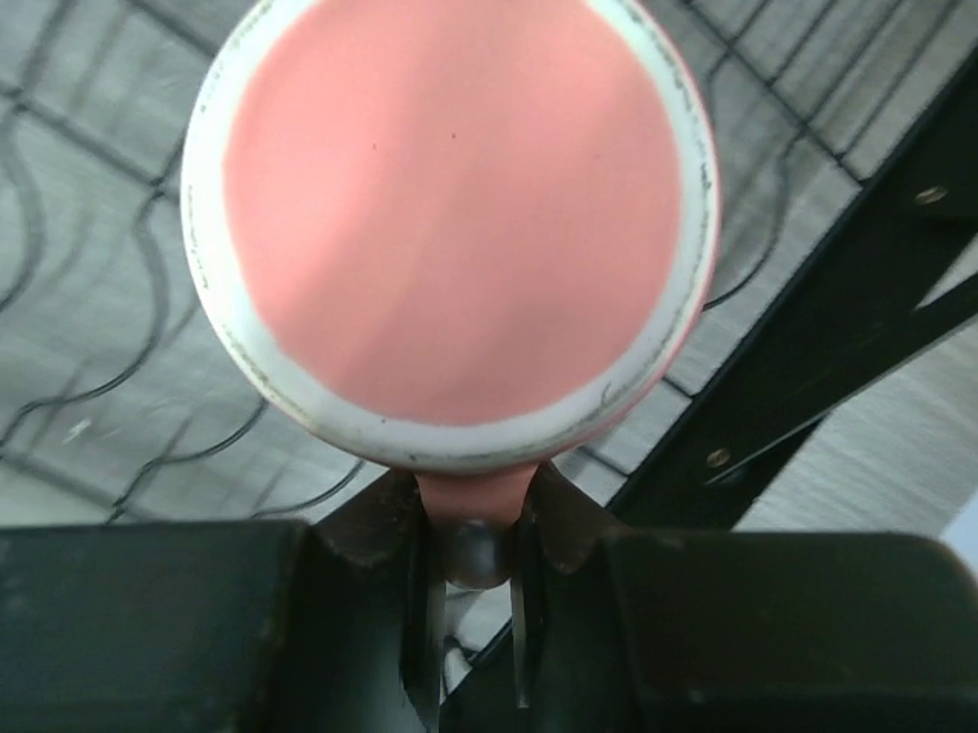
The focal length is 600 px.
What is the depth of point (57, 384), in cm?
18.6
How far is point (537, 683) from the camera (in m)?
0.069
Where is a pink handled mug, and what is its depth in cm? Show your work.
Pixel: (453, 202)
Endpoints: (190, 264), (711, 264)
Size in the image = 711 - 190 = 521 px
Physical size ≈ 6.4 cm
Depth = focal length * physical size / size in the image = 600 * 6.4 / 521 = 7.4 cm
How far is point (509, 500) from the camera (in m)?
0.095
